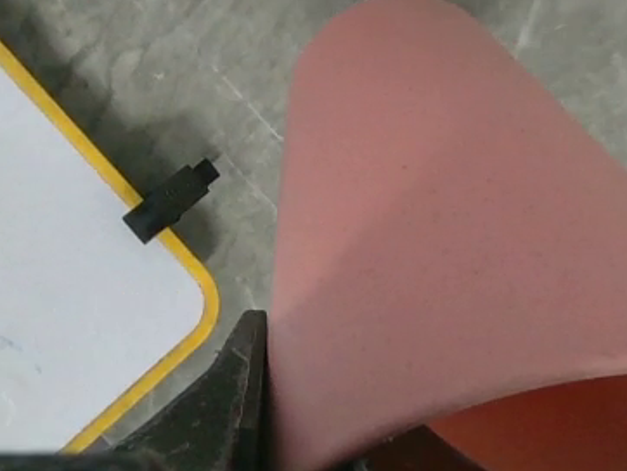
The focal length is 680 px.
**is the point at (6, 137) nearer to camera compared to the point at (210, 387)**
No

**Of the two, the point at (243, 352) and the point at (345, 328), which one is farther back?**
point at (243, 352)

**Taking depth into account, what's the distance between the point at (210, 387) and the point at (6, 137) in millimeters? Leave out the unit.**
179

